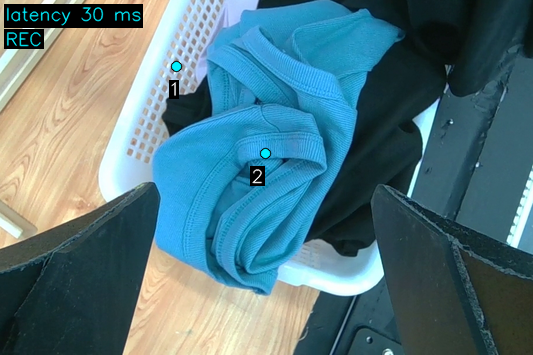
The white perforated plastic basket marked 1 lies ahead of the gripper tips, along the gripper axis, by 0.233 metres.
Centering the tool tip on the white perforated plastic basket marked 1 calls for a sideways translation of 0.094 metres to the left.
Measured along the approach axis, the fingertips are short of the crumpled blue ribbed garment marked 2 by 0.103 metres.
